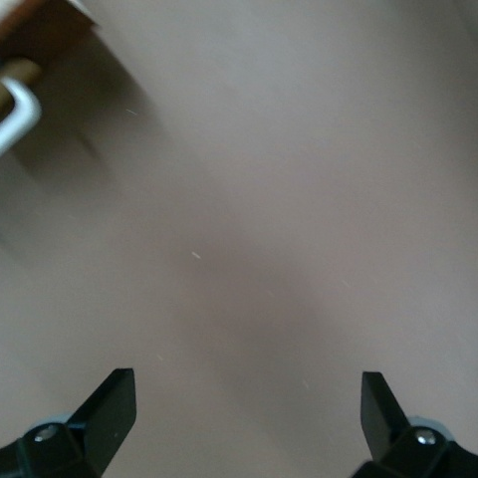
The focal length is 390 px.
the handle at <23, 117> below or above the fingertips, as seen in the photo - above
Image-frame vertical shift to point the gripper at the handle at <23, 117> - up
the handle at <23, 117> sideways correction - left: 0.201 meters
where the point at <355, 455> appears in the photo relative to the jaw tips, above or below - below
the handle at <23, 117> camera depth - 0.321 meters
